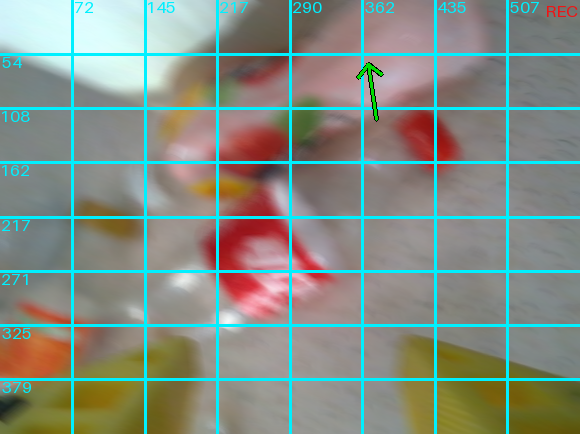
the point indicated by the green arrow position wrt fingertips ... right by 3 cm, up by 6 cm and forward by 12 cm
